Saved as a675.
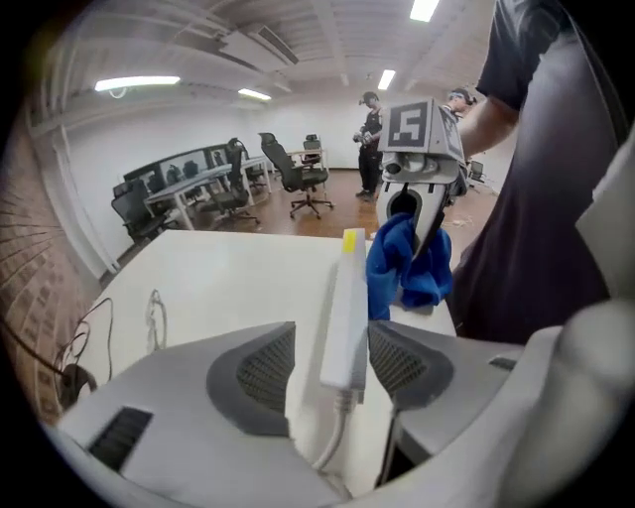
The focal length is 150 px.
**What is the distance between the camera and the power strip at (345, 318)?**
130 mm

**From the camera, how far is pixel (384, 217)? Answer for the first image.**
199 mm

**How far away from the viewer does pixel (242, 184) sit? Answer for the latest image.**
1639 mm

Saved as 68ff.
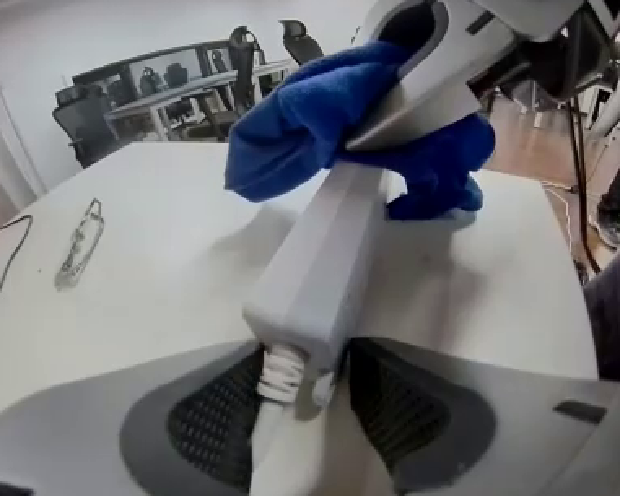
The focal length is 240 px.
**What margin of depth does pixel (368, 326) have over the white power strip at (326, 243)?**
31 mm

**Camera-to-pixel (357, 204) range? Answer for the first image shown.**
2391 mm

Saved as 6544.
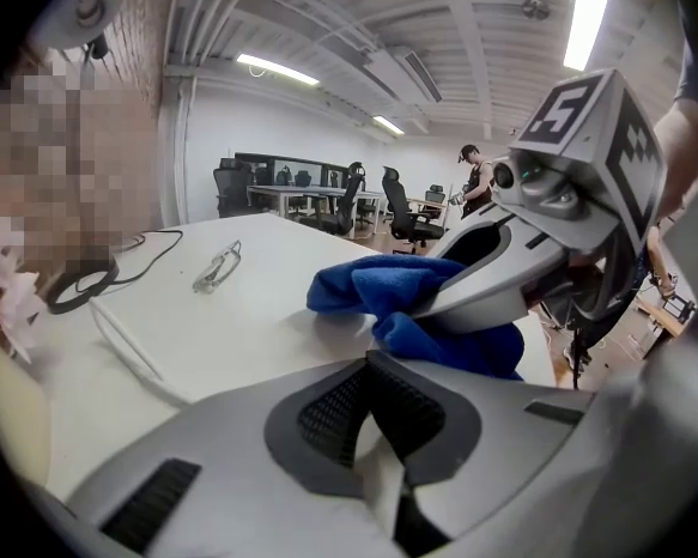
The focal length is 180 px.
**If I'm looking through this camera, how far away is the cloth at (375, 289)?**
110 mm

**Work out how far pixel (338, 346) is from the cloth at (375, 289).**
73 mm

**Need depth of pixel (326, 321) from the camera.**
180 mm

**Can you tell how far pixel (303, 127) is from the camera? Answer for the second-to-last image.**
119 mm

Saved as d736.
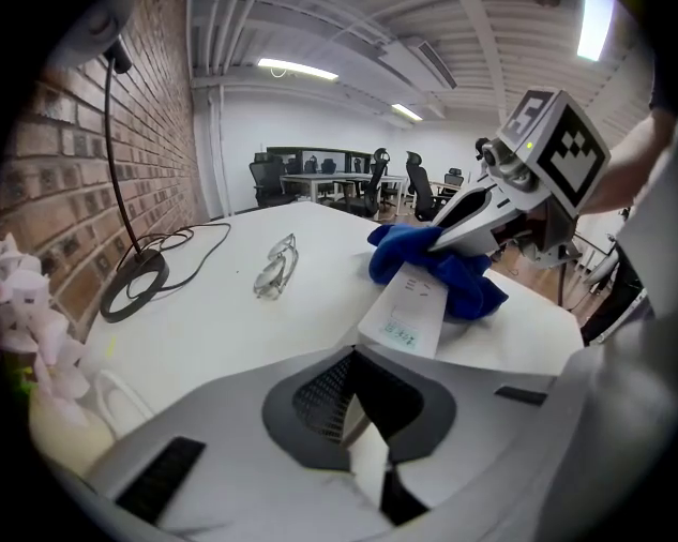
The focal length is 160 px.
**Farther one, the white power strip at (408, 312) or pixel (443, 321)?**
pixel (443, 321)

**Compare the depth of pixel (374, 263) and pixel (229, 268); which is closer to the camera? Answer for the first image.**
pixel (374, 263)

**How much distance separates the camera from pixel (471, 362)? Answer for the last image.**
104 mm

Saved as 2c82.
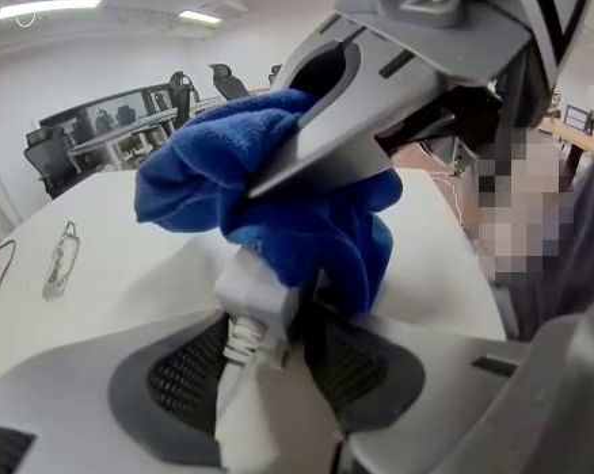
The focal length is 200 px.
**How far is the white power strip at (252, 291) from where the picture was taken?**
73 mm

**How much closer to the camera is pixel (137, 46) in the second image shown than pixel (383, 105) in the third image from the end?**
651 mm

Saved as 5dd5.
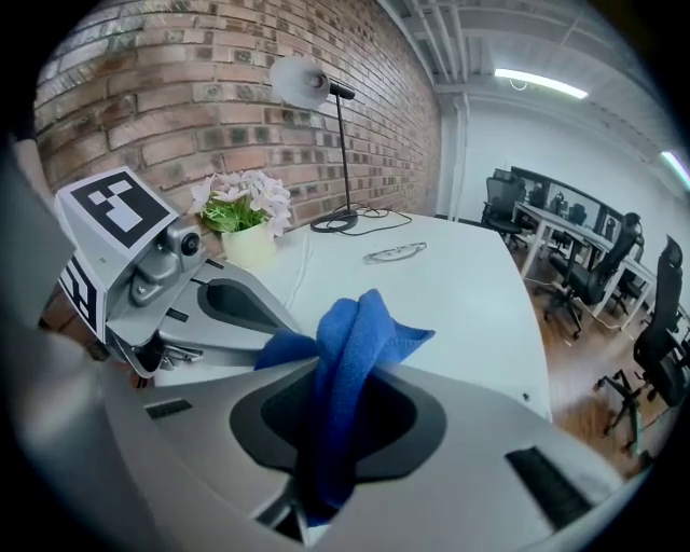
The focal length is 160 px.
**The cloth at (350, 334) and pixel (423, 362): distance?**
98 mm

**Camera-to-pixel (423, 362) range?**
136 mm

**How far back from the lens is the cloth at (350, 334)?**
94 mm

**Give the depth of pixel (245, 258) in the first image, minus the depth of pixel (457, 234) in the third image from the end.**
137 mm

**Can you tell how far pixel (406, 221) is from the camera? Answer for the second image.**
182 mm

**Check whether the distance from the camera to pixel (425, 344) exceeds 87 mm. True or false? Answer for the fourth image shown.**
true

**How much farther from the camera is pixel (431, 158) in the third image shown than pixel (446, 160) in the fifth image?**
3820 mm

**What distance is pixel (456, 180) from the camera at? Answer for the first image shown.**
127 mm

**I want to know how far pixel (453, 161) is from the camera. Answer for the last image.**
2434 mm

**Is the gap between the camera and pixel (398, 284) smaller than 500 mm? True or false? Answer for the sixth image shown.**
true

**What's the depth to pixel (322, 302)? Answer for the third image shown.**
150 mm

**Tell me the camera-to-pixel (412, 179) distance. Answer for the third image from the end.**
1604 mm

